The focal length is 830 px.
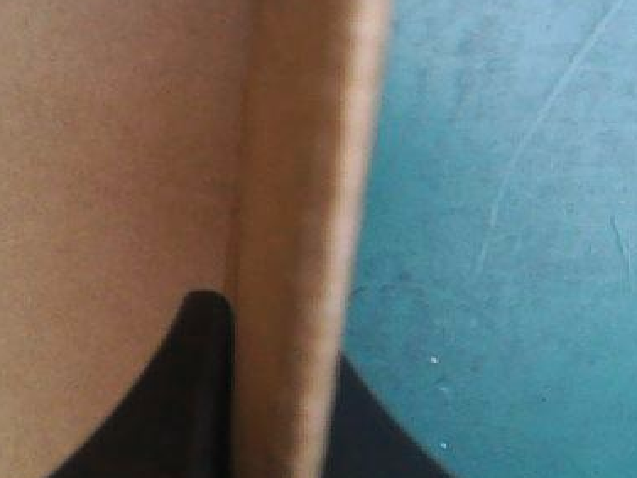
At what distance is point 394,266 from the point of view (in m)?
0.19

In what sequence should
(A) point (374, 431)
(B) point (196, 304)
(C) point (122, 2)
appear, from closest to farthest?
1. (A) point (374, 431)
2. (B) point (196, 304)
3. (C) point (122, 2)

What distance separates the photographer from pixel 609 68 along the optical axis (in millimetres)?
177

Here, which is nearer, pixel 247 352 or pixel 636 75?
pixel 247 352

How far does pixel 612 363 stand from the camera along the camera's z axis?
0.20m

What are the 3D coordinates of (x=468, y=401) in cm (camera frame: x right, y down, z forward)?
(3.3, 3.6, 19.9)

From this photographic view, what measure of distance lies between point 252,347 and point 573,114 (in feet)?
0.34

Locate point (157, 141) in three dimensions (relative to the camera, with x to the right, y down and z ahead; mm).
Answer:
(-34, -20, 172)

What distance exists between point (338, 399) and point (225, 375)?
0.01m

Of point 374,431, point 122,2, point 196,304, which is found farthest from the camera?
point 122,2

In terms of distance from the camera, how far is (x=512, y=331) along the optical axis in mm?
194

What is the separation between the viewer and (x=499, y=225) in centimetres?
18.6

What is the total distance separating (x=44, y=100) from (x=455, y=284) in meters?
0.10

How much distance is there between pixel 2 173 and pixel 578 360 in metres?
0.13

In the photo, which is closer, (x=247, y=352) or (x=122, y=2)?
(x=247, y=352)

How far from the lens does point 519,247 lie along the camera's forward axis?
0.19 meters

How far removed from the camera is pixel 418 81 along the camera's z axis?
0.17 meters

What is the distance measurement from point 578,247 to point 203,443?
12.6 centimetres

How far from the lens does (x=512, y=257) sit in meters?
0.19

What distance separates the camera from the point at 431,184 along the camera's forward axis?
7.18 inches

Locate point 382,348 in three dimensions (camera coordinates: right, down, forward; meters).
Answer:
(0.014, 0.024, 0.194)

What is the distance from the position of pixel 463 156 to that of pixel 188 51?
2.46 inches
